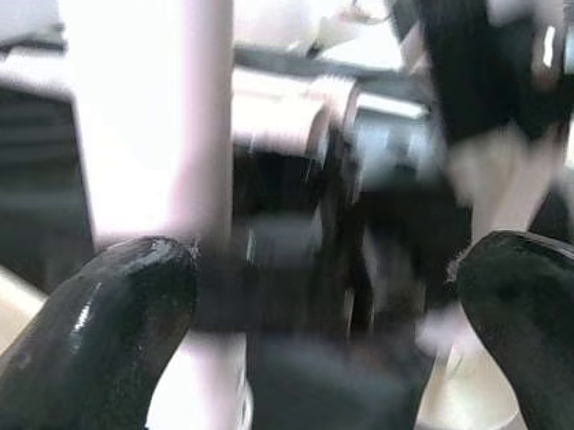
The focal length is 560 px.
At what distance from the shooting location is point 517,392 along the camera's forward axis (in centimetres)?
8.5

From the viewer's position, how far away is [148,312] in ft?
0.256

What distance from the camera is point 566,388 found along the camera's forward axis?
70mm

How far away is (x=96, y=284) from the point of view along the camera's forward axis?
2.89 inches

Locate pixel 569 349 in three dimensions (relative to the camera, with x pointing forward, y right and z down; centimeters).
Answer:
(7.0, 3.6, 1.7)

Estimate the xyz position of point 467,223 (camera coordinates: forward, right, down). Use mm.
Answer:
(141, 46, 2)

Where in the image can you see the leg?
[162, 112]

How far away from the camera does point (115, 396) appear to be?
2.62 inches

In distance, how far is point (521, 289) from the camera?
0.269ft

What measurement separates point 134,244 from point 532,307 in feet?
0.206

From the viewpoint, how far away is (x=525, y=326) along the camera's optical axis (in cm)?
8.1

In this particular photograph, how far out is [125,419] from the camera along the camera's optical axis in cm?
6.9
